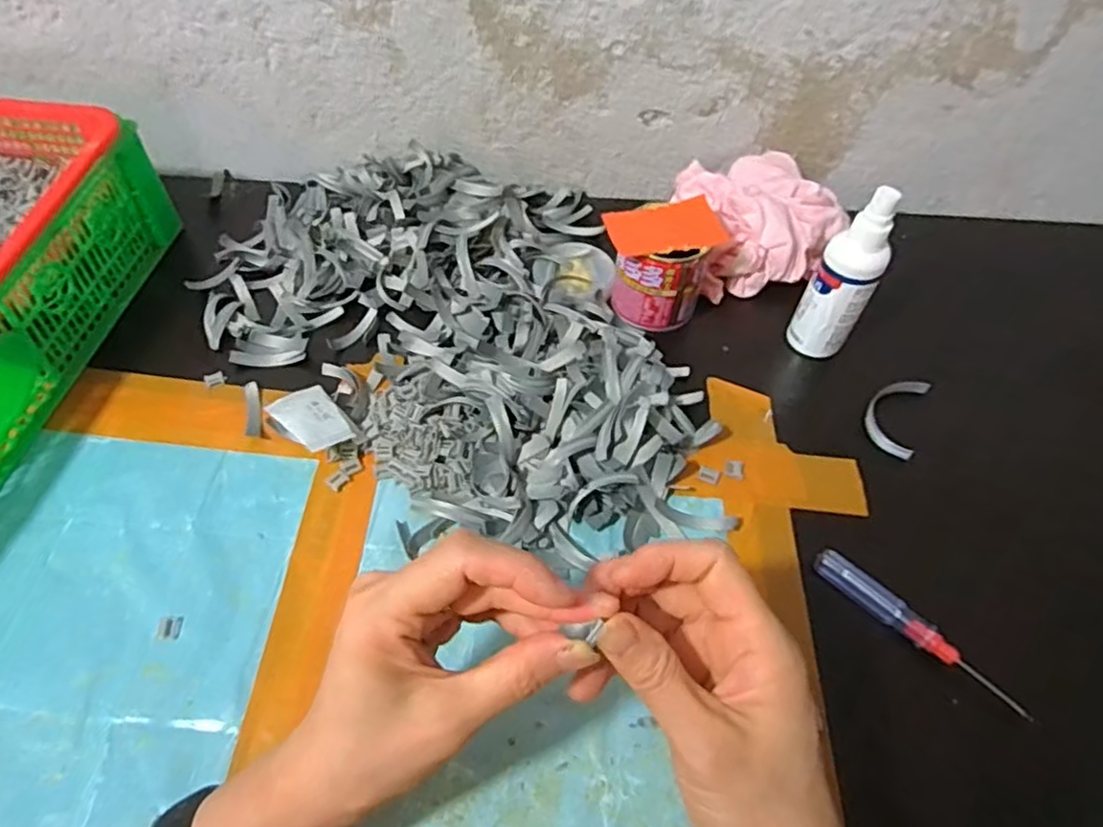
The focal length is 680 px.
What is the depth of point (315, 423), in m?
0.447
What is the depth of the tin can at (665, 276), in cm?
50.1
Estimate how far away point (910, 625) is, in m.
0.369
